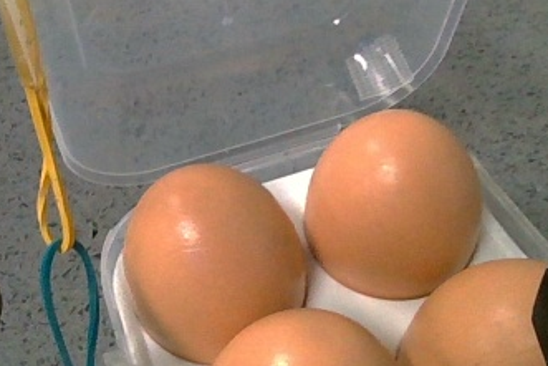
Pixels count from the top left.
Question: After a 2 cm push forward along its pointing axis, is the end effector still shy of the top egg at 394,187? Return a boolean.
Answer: true

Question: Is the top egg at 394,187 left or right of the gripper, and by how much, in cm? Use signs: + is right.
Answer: 3.4

